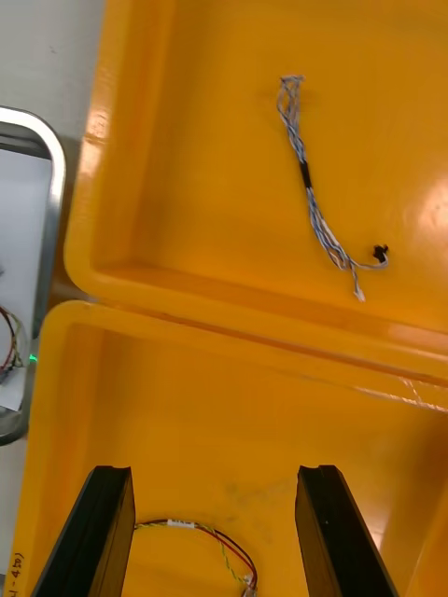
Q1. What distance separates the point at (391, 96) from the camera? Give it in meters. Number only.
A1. 0.257

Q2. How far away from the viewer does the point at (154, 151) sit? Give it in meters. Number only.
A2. 0.277

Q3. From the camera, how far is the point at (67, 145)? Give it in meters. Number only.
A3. 0.282

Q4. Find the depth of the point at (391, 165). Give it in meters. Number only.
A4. 0.264

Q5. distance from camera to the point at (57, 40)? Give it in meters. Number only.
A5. 0.271

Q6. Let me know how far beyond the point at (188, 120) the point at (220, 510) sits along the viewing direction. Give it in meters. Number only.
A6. 0.046

